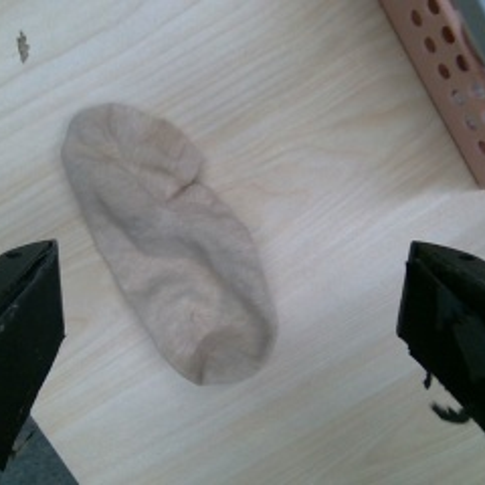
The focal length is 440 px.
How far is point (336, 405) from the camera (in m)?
0.27
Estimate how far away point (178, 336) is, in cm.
25.6
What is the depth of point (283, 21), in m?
0.24
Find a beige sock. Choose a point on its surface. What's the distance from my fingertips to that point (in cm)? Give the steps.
Where the fingertips would meet: pixel (229, 271), depth ≈ 11.4 cm
Beige sock: pixel (172, 243), depth ≈ 24.8 cm
Ahead = object depth - fingertip depth = 24.8 - 11.4 = 13.4 cm
Right of the fingertips ≈ -2.0 cm
Down from the fingertips ≈ -0.7 cm
Distance = sqrt(ahead^2 + right^2 + down^2) = sqrt(13.4^2 + (-2.0)^2 + (-0.7)^2) = 13.6 cm
